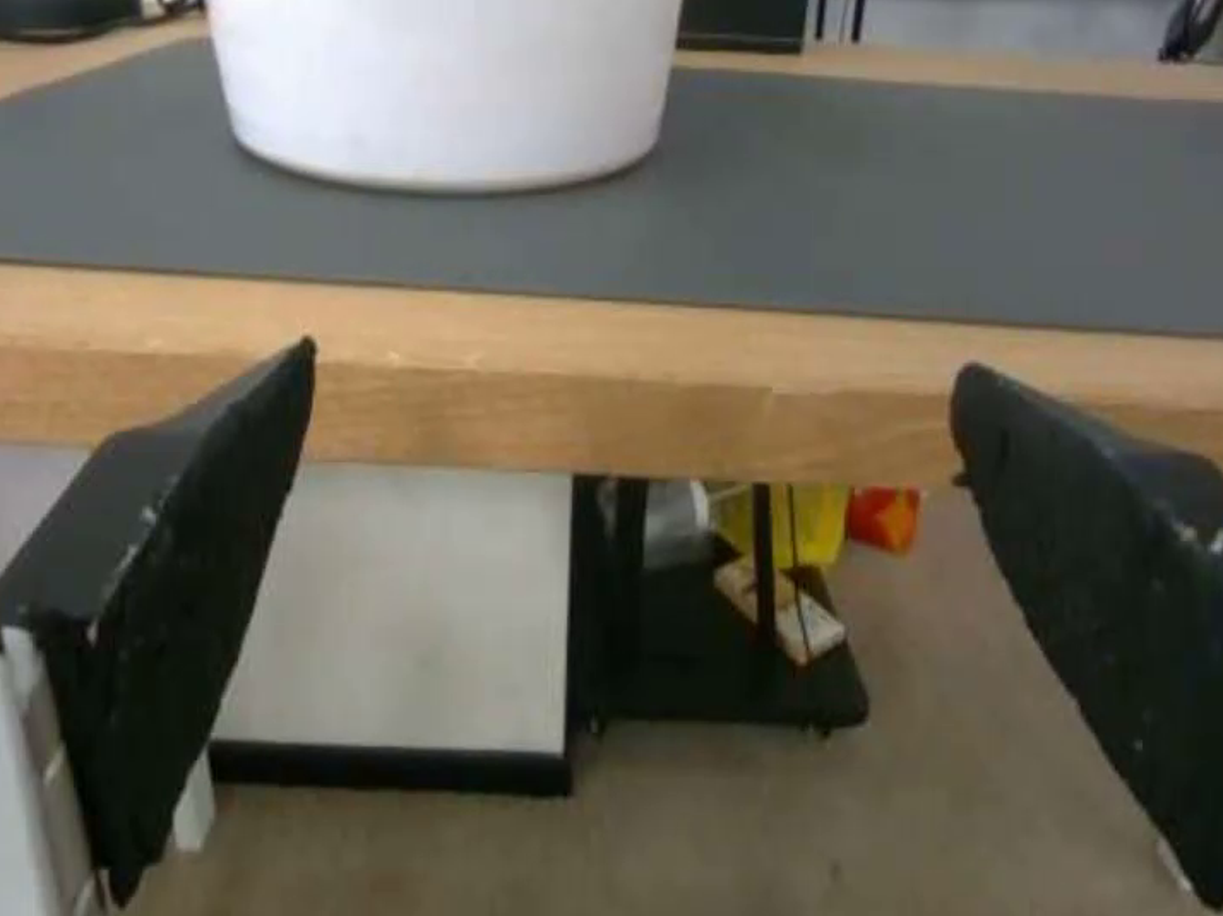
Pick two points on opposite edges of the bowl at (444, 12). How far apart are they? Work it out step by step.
Actual size: about 18.6 cm
Edges: (209, 4), (678, 20)
Size in the image = sqrt((678 - 209)^2 + (20 - 4)^2) = 469 px
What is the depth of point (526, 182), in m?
0.33
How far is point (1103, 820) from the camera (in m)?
1.17
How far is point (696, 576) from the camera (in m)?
1.40
